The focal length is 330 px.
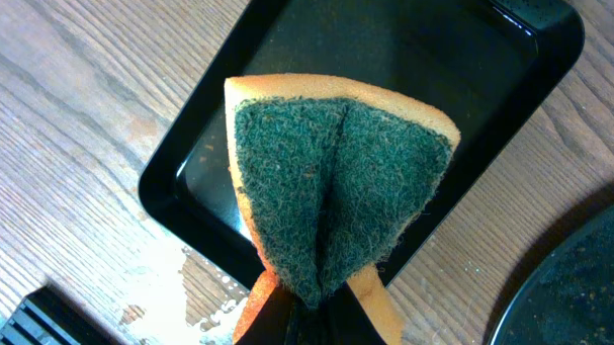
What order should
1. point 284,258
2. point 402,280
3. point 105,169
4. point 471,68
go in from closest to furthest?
1. point 284,258
2. point 471,68
3. point 402,280
4. point 105,169

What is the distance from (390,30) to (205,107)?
14.9 centimetres

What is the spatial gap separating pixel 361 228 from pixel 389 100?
2.7 centimetres

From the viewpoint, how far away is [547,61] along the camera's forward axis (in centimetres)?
21.7

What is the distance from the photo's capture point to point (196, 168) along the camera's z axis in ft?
0.889

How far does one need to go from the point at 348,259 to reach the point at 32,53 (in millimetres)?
341

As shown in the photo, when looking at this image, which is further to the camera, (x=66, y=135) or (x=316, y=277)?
(x=66, y=135)

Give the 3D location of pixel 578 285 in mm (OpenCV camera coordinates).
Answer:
(205, 86, 242)

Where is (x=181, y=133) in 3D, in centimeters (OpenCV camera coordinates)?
(-9.3, -2.9, 24.4)

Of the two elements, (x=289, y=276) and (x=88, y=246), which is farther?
(x=88, y=246)

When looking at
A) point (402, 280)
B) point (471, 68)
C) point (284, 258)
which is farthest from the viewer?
point (402, 280)

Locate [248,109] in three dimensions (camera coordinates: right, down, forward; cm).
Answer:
(-1.1, -1.2, 6.5)

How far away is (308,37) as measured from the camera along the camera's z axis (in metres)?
0.247

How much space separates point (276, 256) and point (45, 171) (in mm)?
317

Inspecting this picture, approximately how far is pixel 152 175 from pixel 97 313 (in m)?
0.161

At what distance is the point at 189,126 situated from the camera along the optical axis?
0.809ft

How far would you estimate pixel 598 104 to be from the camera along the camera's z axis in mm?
230

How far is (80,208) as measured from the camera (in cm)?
29.2

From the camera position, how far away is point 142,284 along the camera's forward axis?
294 mm

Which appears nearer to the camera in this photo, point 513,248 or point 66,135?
point 513,248

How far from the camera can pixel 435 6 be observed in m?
0.233

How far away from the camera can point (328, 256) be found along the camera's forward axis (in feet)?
0.240

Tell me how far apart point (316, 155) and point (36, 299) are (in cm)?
35.3
